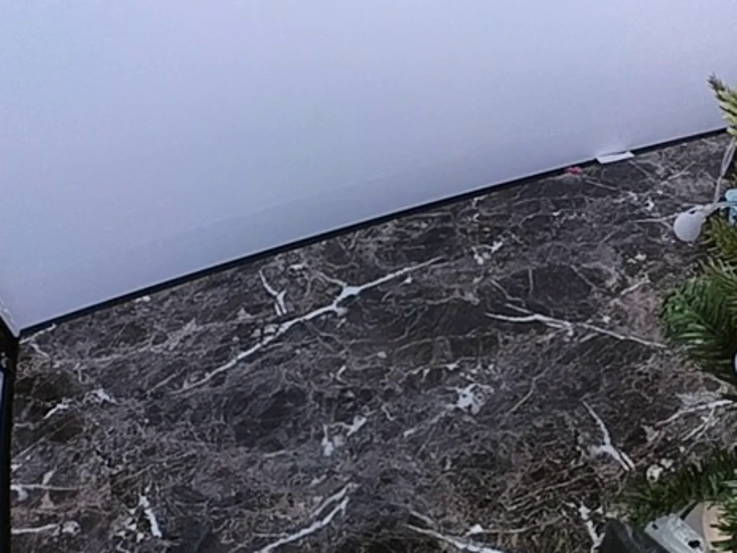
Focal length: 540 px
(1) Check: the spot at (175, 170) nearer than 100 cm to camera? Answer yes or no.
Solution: Yes
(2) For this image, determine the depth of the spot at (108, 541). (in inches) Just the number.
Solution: 13.6
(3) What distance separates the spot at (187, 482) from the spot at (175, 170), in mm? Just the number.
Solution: 294
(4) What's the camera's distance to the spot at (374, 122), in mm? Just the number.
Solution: 558
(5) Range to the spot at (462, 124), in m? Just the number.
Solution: 0.597
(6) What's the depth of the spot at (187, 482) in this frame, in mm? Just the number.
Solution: 382
